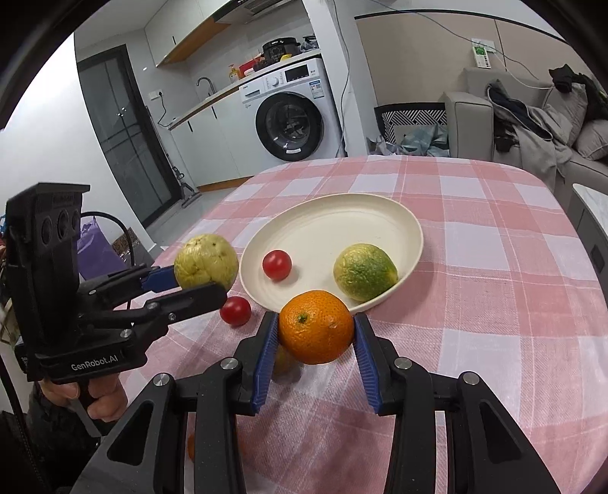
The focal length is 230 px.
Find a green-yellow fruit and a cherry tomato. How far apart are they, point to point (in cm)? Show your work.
Green-yellow fruit: at (365, 271), depth ≈ 17.2 cm
Cherry tomato: at (276, 265), depth ≈ 23.6 cm
Gap in the image plane ≈ 7.7 cm
Depth gap = 23.6 - 17.2 = 6.4 cm
Distance = sqrt(gap in the image plane^2 + depth gap^2) = sqrt(7.7^2 + 6.4^2) = 10.0 cm
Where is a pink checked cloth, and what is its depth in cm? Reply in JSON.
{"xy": [494, 304], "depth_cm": 15.8}
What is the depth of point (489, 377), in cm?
11.8
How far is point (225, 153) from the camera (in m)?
1.76
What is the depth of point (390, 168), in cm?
40.7
